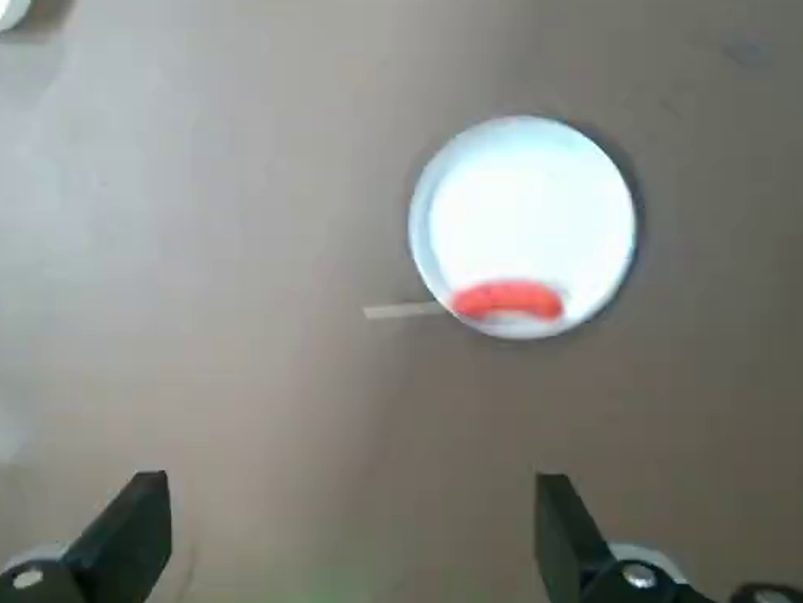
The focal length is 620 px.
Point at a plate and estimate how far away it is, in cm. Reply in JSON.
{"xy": [522, 205], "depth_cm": 53.2}
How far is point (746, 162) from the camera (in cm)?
50.9
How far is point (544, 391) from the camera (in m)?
0.573
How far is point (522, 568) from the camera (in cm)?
61.9
